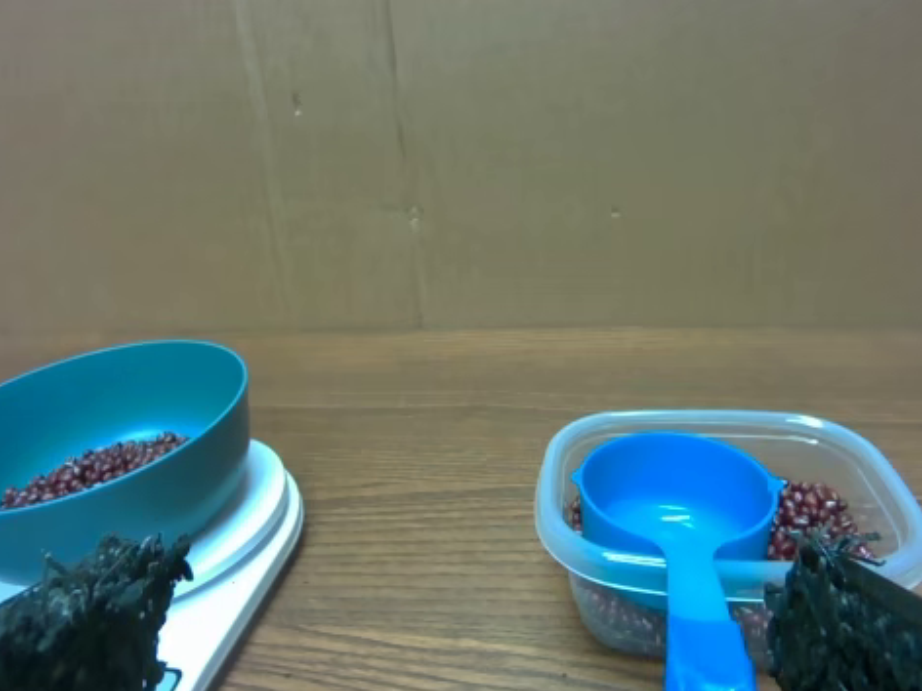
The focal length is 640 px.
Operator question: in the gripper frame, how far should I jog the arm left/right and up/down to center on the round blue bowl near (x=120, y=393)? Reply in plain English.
Move 23 centimetres to the left and 12 centimetres down.

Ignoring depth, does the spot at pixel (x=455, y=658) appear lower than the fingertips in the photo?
Yep.

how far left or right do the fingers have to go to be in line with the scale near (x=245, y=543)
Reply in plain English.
My estimate is 12 centimetres to the left.

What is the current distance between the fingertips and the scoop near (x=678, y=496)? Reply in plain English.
I'd put it at 26 centimetres.

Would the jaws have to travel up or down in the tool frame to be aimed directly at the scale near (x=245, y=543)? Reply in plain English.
In gripper coordinates, the vertical direction toward the scale near (x=245, y=543) is down.

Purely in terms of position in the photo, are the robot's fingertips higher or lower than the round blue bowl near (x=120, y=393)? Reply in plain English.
In the photo, the robot's fingertips appear lower than the round blue bowl near (x=120, y=393).

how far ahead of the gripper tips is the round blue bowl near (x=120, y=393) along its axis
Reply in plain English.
The round blue bowl near (x=120, y=393): 28 centimetres.

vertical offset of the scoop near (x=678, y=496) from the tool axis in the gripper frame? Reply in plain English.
The up/down offset of the scoop near (x=678, y=496) from the tool axis, in the gripper frame, is 13 centimetres down.

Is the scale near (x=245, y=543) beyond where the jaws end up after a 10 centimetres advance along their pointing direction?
Yep

